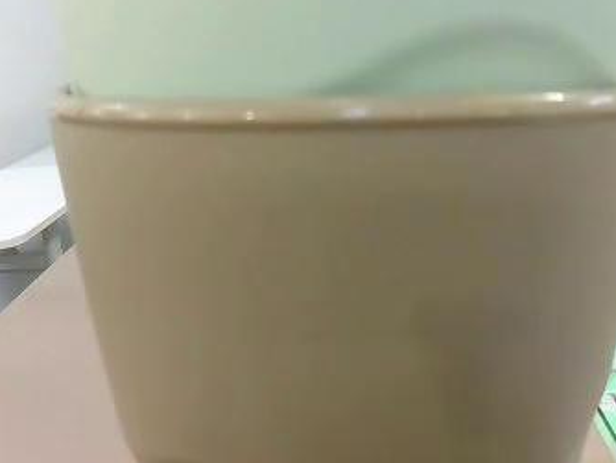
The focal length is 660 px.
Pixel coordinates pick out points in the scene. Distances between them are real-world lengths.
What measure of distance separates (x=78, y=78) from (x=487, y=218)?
0.149 feet

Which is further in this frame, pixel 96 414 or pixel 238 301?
pixel 96 414

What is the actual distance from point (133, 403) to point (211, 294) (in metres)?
0.024

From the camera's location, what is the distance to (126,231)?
0.067 meters

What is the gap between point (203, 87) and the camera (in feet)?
0.203

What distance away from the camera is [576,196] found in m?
0.061

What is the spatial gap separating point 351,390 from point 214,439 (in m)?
0.018

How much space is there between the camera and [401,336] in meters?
0.064

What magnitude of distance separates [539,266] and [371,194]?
1.9 cm

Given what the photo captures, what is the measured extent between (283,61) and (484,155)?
20mm

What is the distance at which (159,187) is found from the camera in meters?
0.062

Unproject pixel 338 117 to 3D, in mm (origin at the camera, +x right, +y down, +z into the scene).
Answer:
(3, -10, 56)

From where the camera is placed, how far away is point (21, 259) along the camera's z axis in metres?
1.140

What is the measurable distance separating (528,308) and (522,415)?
0.047ft

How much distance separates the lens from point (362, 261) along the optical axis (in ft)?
0.199

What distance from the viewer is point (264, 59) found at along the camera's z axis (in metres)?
0.060

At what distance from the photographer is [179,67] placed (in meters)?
0.062

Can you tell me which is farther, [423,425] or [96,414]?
[96,414]

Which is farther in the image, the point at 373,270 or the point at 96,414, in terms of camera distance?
the point at 96,414

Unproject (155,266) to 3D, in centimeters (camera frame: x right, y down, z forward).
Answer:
(-1.5, 0.3, 6.7)

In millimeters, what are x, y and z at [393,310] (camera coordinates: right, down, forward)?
(8, 7, 63)
